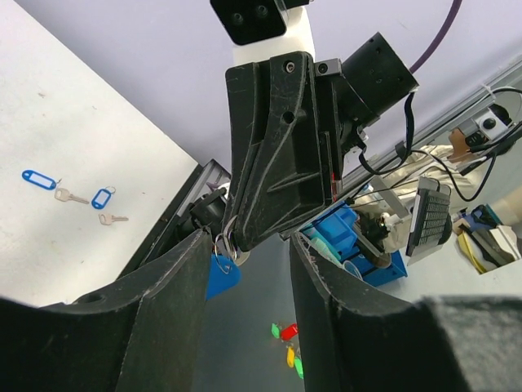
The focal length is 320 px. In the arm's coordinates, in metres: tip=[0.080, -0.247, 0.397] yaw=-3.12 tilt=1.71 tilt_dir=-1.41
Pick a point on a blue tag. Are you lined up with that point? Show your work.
Blue tag: pixel (223, 277)
Spot straight below the gripper: (227, 252)
Offset right in the image ≈ 0.008 m
Offset up in the image ≈ -0.006 m
Image right, in the arm's axes = (cos(yaw), sin(yaw)) = (cos(-3.12), sin(-3.12)) = (-1.000, -0.022)
Image up, in the arm's axes = (-sin(yaw), cos(yaw)) = (0.022, -1.000)
Move = offset right · image right + offset up · image up = 0.008 · (-1.000, -0.022) + (-0.006) · (0.022, -1.000) = (-0.008, 0.006) m
Goal = tip + move = (0.080, -0.247) + (-0.008, 0.006) = (0.072, -0.241) m
Distance to move = √((-0.008)² + 0.006²) = 0.010 m
Lined up (within 0.02 m)? 0.010 < 0.02, so yes
